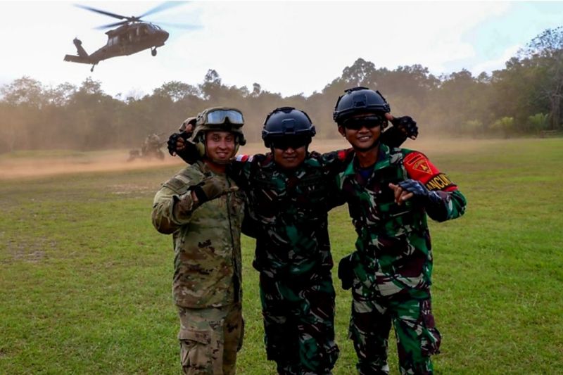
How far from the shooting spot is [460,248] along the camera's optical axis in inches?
362

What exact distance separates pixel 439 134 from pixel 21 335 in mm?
72651

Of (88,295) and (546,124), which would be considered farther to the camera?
(546,124)

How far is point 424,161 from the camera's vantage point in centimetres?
344

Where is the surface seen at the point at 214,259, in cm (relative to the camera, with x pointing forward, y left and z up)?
(346, 52, -55)

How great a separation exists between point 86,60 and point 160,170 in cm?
956

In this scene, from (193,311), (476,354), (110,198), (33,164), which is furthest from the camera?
(33,164)

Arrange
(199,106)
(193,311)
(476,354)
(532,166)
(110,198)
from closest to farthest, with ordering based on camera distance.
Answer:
1. (193,311)
2. (476,354)
3. (110,198)
4. (532,166)
5. (199,106)

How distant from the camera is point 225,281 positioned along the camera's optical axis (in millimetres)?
3494

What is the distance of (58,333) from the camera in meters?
5.66

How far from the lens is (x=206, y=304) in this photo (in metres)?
3.39

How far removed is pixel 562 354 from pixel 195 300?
13.3ft

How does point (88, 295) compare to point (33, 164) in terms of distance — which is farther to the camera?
point (33, 164)

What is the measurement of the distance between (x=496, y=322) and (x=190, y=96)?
76.3 metres

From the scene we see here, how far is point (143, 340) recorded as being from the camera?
212 inches

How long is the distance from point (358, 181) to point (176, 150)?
1.50 metres

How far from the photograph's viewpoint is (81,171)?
32.0m

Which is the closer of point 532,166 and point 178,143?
point 178,143

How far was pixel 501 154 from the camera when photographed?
107ft

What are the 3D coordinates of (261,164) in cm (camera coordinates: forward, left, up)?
(392, 17, 20)

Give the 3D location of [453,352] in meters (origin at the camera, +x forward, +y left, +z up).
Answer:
(5.03, -1.92, -1.84)

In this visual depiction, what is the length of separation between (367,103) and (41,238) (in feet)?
33.6

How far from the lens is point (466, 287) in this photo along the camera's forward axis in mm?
6977
